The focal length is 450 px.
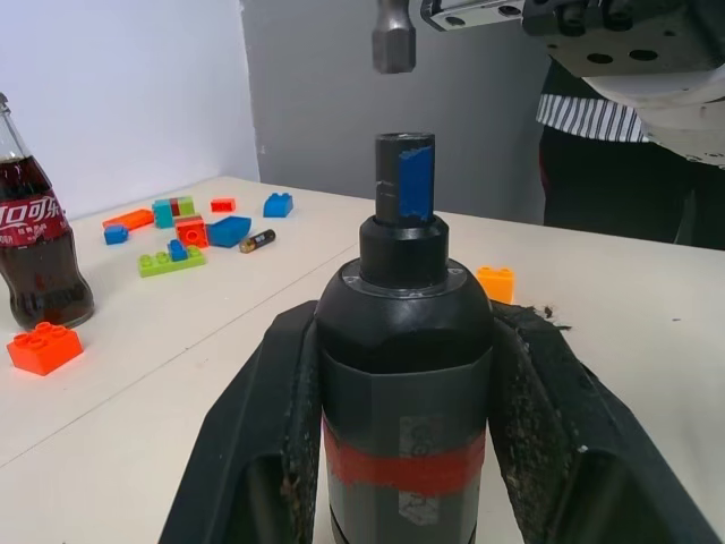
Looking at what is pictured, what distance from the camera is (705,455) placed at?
0.756ft

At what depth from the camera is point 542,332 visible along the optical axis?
7.5 centimetres

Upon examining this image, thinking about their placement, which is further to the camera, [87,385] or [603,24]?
[87,385]

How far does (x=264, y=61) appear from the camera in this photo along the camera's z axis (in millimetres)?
830

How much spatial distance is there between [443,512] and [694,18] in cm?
11.0

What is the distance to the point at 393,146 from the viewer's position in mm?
73

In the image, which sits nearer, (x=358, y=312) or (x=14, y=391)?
(x=358, y=312)

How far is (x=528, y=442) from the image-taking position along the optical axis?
0.069 metres

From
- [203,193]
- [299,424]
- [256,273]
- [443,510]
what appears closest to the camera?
[299,424]

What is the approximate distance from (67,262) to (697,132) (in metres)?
0.420

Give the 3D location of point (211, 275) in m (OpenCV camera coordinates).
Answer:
(-0.156, 0.001, 0.460)

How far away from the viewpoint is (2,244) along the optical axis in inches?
12.97

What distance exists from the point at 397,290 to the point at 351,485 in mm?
40

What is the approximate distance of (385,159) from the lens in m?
0.074

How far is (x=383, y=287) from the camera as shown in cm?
7.9

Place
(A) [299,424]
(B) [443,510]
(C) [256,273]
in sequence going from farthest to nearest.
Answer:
(C) [256,273] → (B) [443,510] → (A) [299,424]

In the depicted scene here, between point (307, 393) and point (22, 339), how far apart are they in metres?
0.347

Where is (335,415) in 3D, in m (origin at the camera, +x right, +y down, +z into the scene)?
(-0.005, 0.026, 0.083)

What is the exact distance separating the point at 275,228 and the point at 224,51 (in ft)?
1.423

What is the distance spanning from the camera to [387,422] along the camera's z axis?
77 mm

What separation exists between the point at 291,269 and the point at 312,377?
1.309ft

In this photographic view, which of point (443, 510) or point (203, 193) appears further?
point (203, 193)

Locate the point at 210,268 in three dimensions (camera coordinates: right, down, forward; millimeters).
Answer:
(-163, -8, 478)
